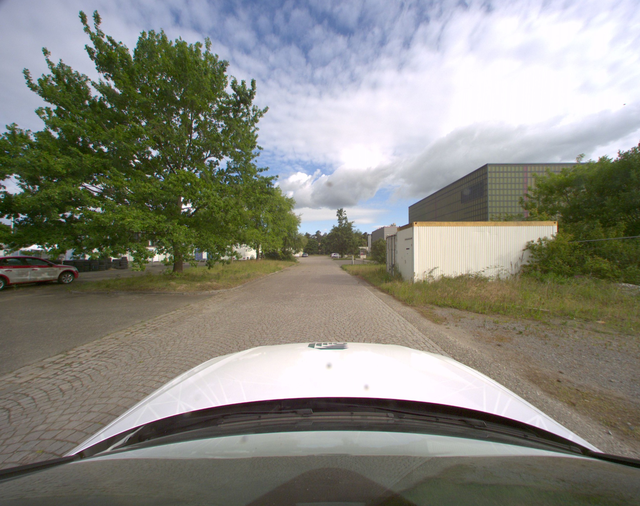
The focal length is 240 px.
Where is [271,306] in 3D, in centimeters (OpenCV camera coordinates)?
(-153, 157, 695)

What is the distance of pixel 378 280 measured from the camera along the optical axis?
1177 centimetres

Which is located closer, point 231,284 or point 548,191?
point 231,284

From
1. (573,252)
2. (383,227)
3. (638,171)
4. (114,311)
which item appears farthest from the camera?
(383,227)

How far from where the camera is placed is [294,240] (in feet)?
125

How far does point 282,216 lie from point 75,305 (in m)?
22.9

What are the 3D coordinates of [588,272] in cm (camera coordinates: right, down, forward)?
(992, 79, 899)

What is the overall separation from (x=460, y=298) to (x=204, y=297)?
27.5 feet

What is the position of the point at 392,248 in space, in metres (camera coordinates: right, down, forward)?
(3.88, -0.17, 13.65)

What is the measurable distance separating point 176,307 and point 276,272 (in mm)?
12540

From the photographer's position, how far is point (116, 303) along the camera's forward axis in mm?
7447

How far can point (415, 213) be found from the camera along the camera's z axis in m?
44.1

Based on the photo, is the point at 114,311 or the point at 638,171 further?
the point at 638,171

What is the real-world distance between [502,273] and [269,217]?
2219 centimetres

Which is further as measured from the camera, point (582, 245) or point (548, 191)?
point (548, 191)

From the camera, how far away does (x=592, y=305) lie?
6.00m

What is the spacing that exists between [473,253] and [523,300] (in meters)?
4.16

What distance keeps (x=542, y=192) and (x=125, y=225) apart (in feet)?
70.7

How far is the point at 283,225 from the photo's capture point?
94.8 feet

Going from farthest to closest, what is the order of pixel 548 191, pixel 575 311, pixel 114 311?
1. pixel 548 191
2. pixel 114 311
3. pixel 575 311

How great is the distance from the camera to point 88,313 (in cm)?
606

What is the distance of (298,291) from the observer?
375 inches

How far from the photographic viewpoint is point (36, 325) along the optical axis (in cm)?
500
